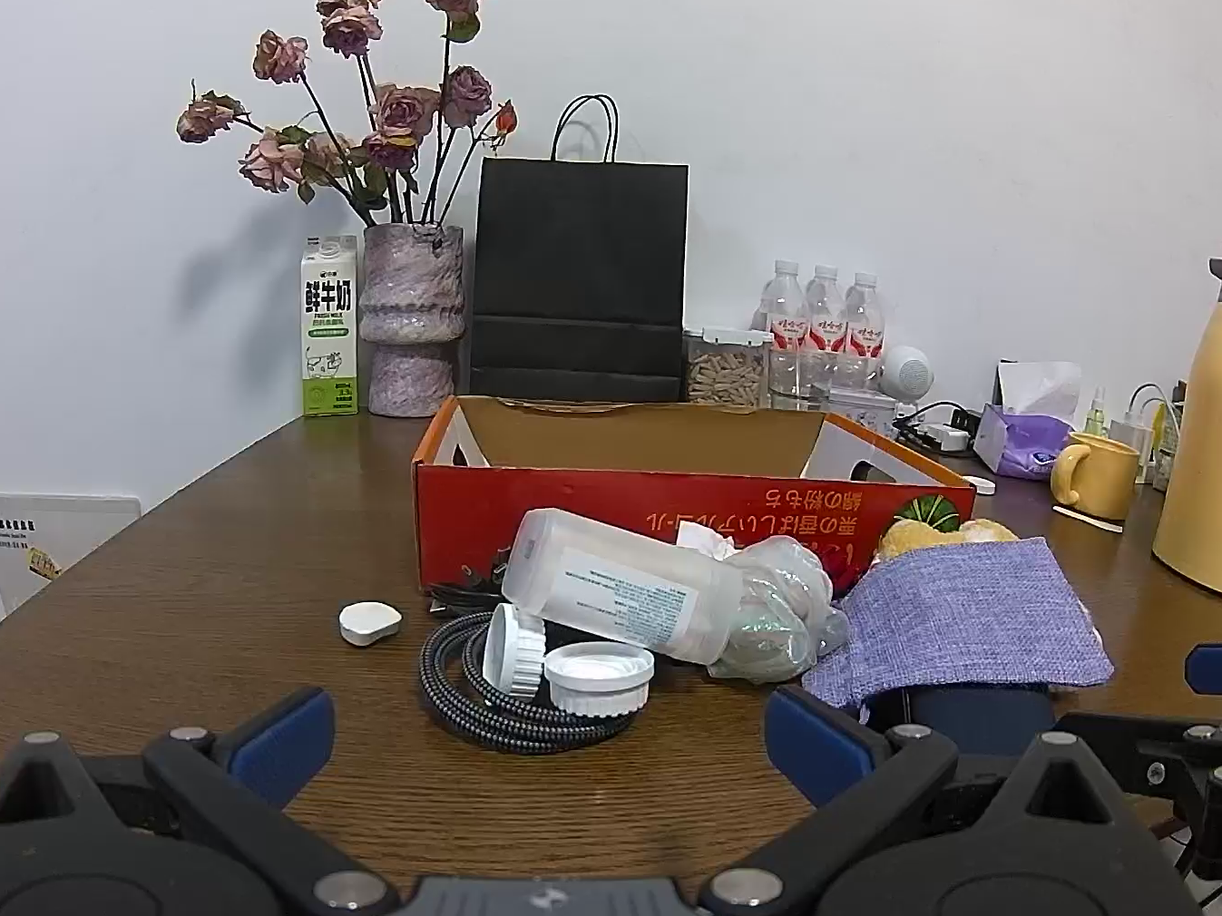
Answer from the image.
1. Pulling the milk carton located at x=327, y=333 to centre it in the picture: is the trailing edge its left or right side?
Left
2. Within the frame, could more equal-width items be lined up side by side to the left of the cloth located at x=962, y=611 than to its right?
Yes
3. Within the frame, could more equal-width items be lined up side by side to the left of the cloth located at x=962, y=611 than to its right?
Yes
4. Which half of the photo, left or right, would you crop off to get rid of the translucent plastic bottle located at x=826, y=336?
Right
